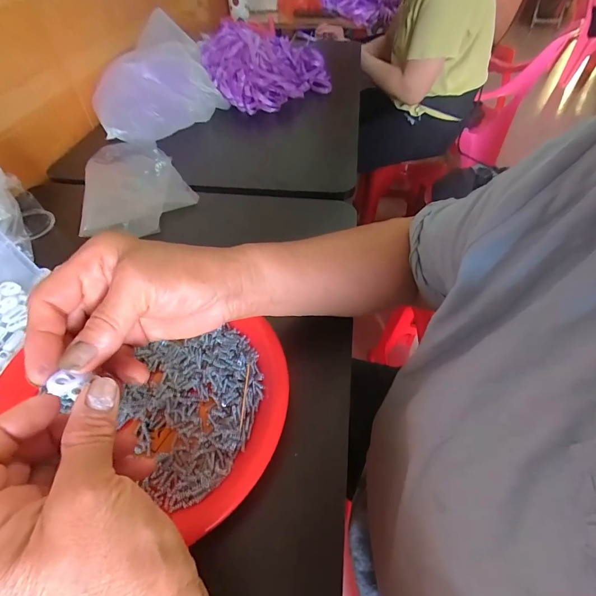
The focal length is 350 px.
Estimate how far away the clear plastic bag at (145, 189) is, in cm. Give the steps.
Edges: (83, 195), (198, 195)
Real span ≈ 16.7 cm
Span in pixels = 198 - 83 = 115 px
Depth = focal length · real span / span in pixels = 350 · 16.7 / 115 = 50.8 cm
